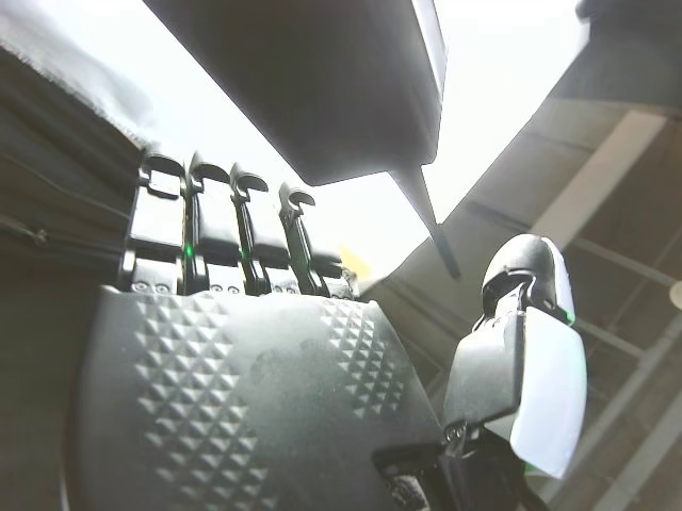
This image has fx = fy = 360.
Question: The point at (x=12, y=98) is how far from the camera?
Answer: 567 millimeters

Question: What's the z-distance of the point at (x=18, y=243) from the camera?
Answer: 477 millimeters

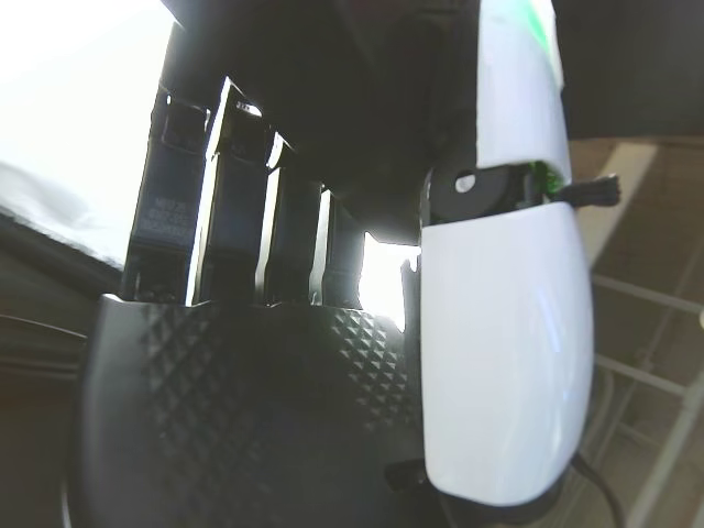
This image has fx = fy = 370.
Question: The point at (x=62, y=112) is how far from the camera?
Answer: 317 millimeters

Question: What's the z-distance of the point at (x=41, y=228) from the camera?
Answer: 353 millimeters

